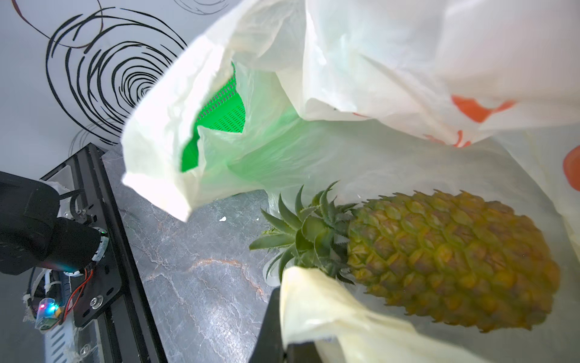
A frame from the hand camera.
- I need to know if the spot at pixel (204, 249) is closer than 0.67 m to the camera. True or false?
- true
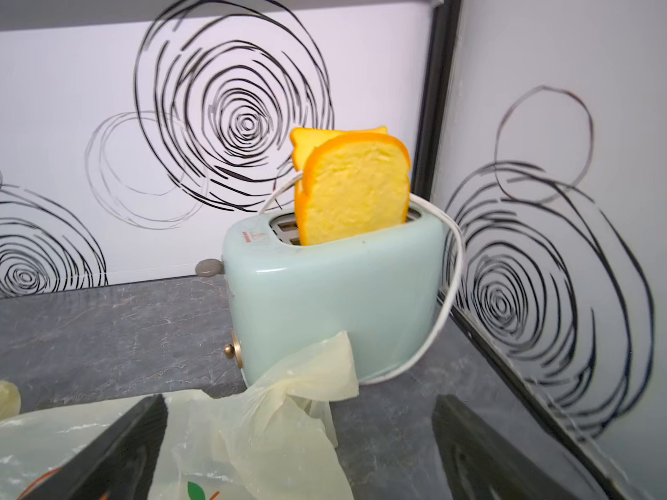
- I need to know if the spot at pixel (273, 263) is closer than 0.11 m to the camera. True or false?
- false
